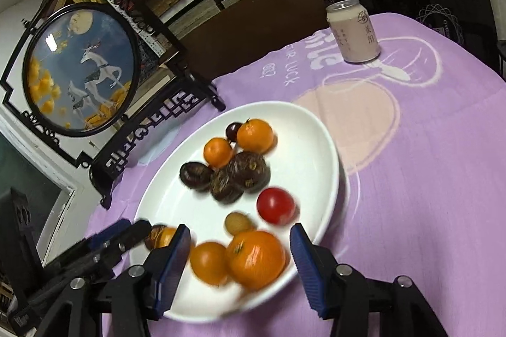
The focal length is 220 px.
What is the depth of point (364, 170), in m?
0.165
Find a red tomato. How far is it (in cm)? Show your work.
Pixel: (275, 206)
Endpoints: (263, 220), (289, 193)
Apparent size = √((289 - 263)² + (220 - 193)²) = 37 px
True size ≈ 2.9 cm
Depth = focal length × true size / apparent size = 220 × 2.9 / 37 = 17.2 cm
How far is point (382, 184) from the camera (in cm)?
14.8
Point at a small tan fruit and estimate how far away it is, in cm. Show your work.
Pixel: (237, 224)
Endpoints: (224, 226), (251, 218)
Apparent size = √((251 - 224)² + (226 - 218)²) = 28 px
True size ≈ 2.4 cm
Depth = focal length × true size / apparent size = 220 × 2.4 / 28 = 18.9 cm
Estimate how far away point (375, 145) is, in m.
0.171
